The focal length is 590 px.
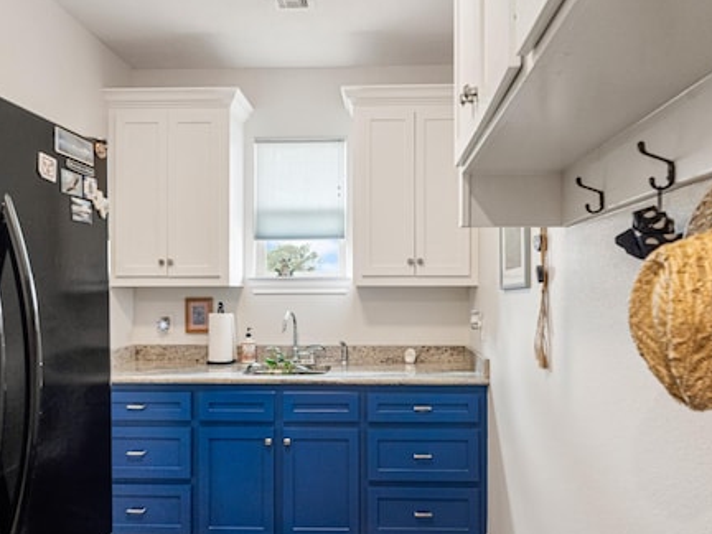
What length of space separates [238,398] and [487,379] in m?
1.29

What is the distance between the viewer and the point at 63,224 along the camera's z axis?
143 cm

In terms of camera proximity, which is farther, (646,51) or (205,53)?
(205,53)

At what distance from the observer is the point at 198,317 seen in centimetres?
371

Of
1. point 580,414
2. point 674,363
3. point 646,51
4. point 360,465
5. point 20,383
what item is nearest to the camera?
point 674,363

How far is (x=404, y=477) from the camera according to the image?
297cm

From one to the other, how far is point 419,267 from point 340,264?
0.62m

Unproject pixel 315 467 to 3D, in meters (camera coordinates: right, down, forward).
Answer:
(-0.21, 1.03, 3.00)

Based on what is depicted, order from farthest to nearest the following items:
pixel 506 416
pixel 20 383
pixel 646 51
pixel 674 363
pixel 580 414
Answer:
pixel 506 416 > pixel 580 414 > pixel 20 383 > pixel 646 51 > pixel 674 363

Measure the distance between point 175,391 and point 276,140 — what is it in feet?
5.54

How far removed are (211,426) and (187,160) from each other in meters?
1.53

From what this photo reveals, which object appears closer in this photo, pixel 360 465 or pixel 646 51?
pixel 646 51

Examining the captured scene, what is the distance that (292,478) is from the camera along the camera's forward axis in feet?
9.83

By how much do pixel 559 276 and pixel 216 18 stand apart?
2.36 meters

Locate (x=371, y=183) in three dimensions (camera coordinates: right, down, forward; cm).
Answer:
(9, -48, 341)

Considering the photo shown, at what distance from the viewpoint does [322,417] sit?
3.02 metres

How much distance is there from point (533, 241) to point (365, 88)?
5.69 ft

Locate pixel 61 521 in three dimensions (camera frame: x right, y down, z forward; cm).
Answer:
(-69, 60, 137)

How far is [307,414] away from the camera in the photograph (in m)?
3.02

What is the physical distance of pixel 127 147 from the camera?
3484 mm

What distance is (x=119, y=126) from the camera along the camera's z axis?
11.4 ft

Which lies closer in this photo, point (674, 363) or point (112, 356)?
point (674, 363)

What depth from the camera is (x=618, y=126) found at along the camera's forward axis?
1057mm
